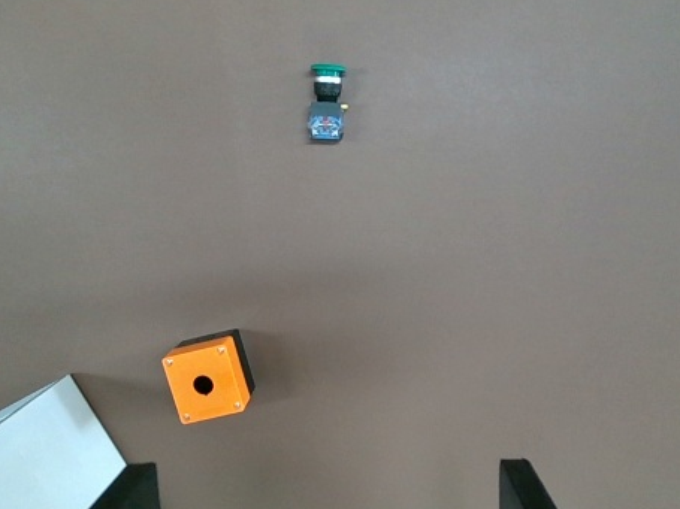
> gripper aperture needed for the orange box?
Around 84 millimetres
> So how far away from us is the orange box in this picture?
Around 619 millimetres
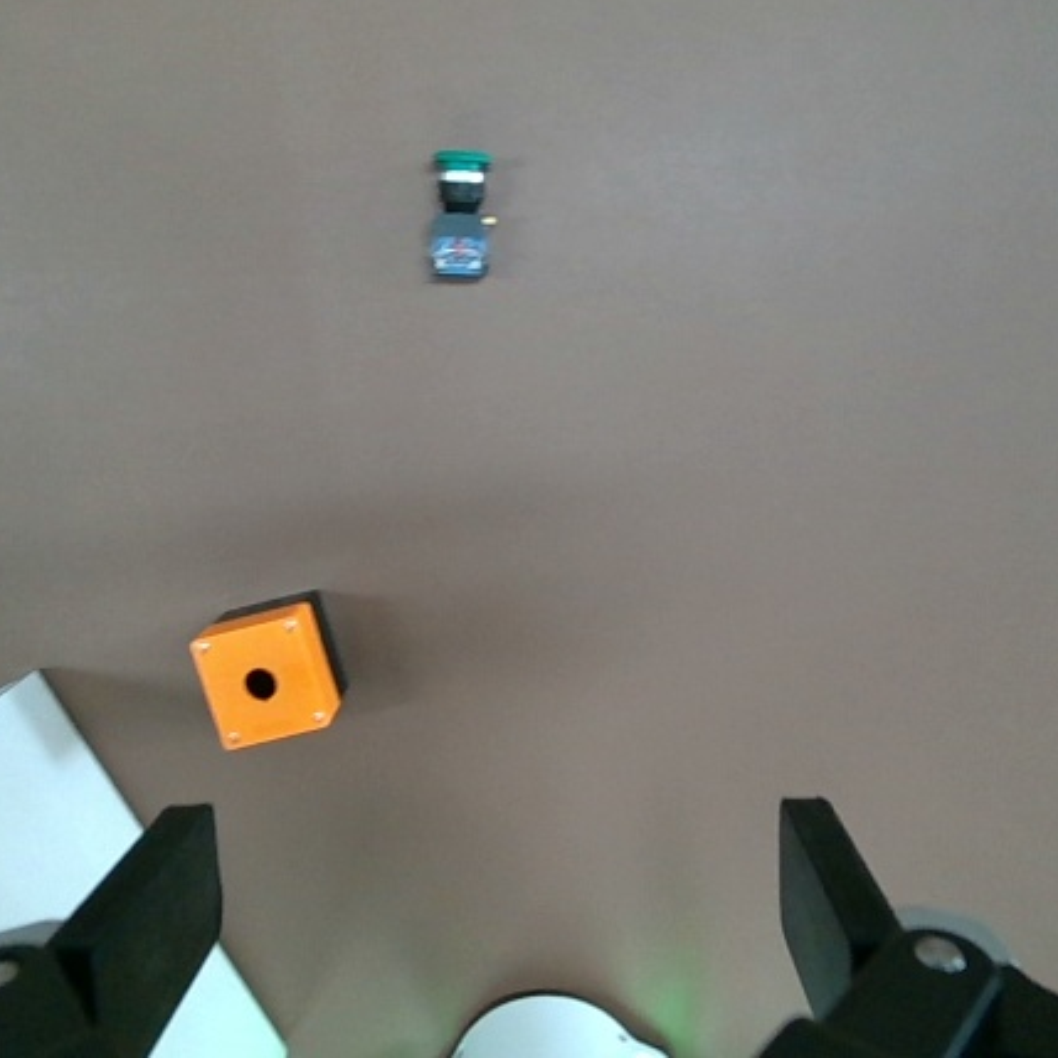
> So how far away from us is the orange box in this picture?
Around 616 millimetres
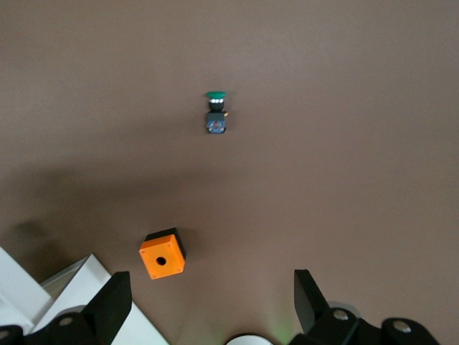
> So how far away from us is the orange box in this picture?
Around 586 millimetres
